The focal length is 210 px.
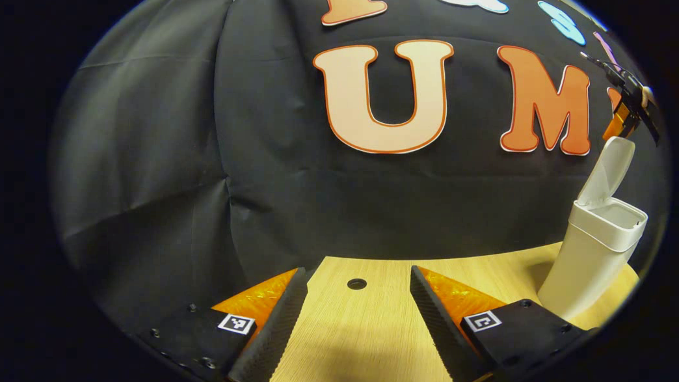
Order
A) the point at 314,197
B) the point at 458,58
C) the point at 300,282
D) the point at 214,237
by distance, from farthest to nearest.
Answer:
the point at 314,197 → the point at 214,237 → the point at 458,58 → the point at 300,282

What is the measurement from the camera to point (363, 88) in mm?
407

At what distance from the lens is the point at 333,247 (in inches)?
25.76

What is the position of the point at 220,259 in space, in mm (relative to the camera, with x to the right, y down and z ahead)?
(-302, 199, 439)

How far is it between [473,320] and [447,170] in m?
0.446

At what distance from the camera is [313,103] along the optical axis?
0.467m

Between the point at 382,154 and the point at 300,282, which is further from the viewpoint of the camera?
the point at 382,154

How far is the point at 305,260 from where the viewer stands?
66.3 centimetres

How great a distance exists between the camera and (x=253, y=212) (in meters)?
0.510

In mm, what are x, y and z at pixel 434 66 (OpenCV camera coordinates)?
(199, -302, 336)

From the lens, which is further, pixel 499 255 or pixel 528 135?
pixel 499 255

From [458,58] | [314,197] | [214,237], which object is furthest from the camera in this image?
[314,197]

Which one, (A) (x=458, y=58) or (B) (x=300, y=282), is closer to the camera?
(B) (x=300, y=282)

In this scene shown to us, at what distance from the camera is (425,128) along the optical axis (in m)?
0.409

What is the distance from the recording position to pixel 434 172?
45.4 centimetres

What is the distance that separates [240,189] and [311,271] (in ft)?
1.377

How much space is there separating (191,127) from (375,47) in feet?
1.465

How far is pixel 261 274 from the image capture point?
55.7cm

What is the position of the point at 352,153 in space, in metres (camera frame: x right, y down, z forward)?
(0.031, -0.103, 0.490)

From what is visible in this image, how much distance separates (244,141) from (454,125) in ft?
1.566

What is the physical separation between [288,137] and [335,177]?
166 millimetres

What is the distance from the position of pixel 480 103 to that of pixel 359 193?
39.5cm

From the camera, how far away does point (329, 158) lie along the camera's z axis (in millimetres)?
516
